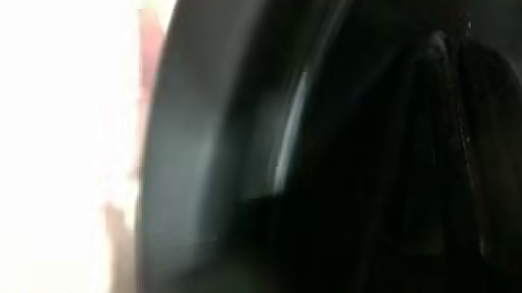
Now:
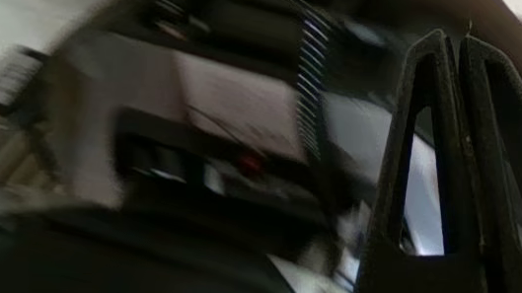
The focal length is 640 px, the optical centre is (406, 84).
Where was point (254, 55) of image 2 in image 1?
out of view
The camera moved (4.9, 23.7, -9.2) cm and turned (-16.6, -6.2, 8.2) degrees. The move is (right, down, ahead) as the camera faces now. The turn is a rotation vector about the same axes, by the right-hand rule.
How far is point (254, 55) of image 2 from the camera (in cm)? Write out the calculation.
In image 1: out of view, so can't triangulate
Estimated depth ≈ 46.4 cm
